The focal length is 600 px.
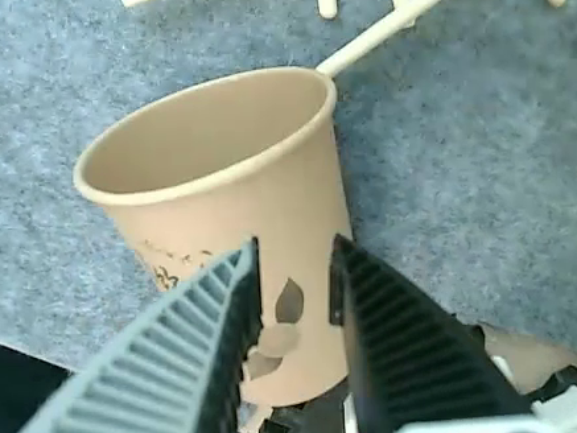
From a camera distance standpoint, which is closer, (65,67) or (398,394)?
(398,394)

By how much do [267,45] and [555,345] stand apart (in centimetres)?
16.4

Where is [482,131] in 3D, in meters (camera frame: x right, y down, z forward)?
(0.065, -0.028, 0.196)

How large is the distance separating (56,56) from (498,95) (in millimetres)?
140

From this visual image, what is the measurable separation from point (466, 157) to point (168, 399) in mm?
142

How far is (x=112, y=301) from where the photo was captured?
0.781 feet

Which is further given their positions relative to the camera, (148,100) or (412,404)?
(148,100)

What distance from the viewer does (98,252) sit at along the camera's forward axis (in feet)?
0.743

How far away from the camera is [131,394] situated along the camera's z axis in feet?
0.303

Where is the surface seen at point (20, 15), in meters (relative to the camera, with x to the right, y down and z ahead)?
(-0.080, -0.060, 0.181)

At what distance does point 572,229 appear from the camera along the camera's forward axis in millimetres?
212

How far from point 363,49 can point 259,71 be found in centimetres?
3.3

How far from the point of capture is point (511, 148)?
199mm

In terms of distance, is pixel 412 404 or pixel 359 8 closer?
pixel 412 404

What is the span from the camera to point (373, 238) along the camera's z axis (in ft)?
0.713

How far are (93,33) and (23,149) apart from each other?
4.8cm

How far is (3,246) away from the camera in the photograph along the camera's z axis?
0.736ft

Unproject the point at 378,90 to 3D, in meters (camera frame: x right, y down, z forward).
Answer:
(0.029, -0.041, 0.190)

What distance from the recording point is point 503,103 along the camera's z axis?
192mm

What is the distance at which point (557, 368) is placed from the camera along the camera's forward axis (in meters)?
0.248

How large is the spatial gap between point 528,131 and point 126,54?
13.3 cm
